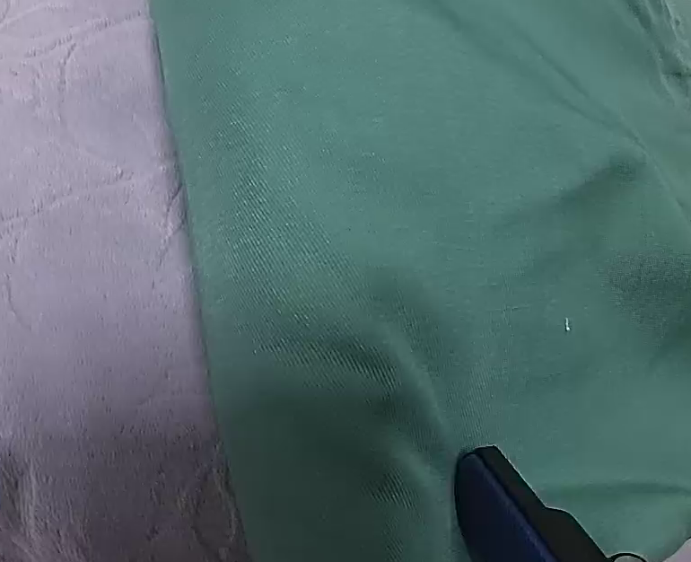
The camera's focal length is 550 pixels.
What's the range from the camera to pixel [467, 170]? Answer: About 14.1 centimeters.
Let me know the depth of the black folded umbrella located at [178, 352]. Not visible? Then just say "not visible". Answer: not visible
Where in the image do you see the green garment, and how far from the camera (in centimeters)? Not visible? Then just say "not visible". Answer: [442, 80], 14.4 centimeters
